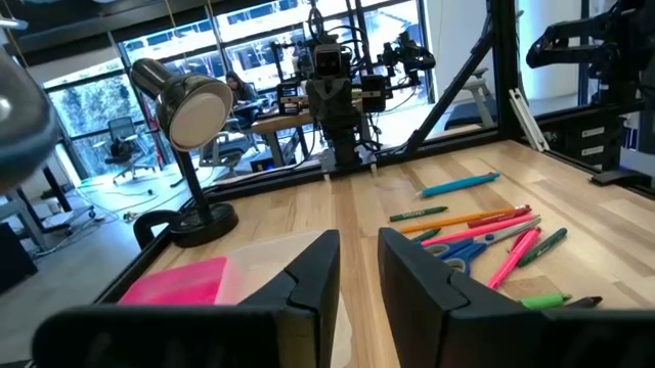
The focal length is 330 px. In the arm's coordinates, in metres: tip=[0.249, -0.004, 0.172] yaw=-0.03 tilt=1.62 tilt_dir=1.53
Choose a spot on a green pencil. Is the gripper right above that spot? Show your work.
Green pencil: at (435, 210)
Spot straight below the gripper: below the picture
Offset right in the picture ≈ 0.117 m
Offset up in the picture ≈ 0.368 m
Picture right, in the arm's axes = (cos(yaw), sin(yaw)) = (cos(-0.03), sin(-0.03)) = (1.000, -0.030)
Picture up, in the arm's axes = (-sin(yaw), cos(yaw)) = (0.030, 1.000)
Move = offset right · picture right + offset up · picture up = 0.117 · (1.000, -0.030) + 0.368 · (0.030, 1.000) = (0.128, 0.364) m
New position = tip + move = (0.249, -0.004) + (0.128, 0.364) = (0.377, 0.360) m
Length of the move = √(0.128² + 0.364²) = 0.386 m
Lined up (within 0.02 m)? 0.386 ≥ 0.02, so no
